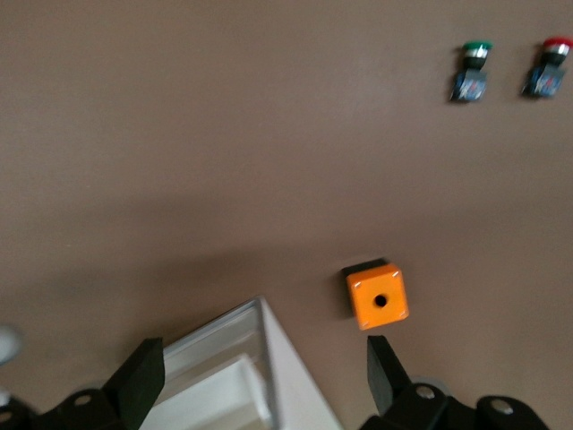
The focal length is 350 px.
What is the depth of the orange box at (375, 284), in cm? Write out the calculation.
Real span ~ 9.7 cm
Edge pixels: (369, 262), (386, 323)
Apparent span = sqrt((386 - 369)**2 + (323 - 262)**2) = 63 px
Distance = focal length * real span / apparent span = 350 * 9.7 / 63 = 53.9 cm
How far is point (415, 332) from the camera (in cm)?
59.5
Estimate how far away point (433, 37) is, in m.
0.49
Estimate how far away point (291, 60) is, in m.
0.48
